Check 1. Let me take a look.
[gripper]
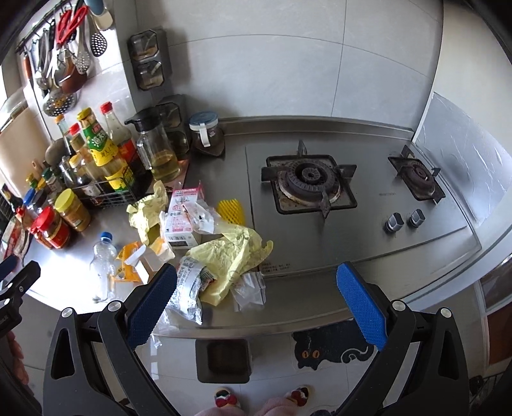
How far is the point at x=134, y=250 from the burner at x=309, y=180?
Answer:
15.9 in
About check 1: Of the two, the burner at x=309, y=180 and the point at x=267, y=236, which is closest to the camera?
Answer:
the point at x=267, y=236
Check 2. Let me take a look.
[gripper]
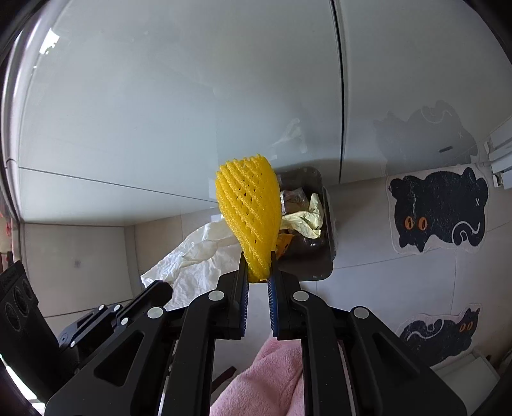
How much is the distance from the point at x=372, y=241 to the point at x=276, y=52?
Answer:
25.8 in
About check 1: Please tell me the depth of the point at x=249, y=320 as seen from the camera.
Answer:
11.2 in
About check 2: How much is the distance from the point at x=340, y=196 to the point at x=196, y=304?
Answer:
25.8 in
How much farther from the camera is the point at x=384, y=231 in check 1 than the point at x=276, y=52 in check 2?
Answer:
10.7 in
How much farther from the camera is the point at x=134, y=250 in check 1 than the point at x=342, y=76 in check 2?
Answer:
8.1 in
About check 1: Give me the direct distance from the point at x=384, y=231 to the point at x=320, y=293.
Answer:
8.2 in
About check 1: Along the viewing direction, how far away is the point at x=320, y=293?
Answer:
12.2 in
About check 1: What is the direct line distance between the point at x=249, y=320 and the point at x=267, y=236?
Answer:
6.3 in
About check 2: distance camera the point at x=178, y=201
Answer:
21.1 in
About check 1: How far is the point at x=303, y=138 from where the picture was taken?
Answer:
23.4 in
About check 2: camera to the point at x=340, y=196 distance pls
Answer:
25.1 in
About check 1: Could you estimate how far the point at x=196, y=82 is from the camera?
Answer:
18.9 in
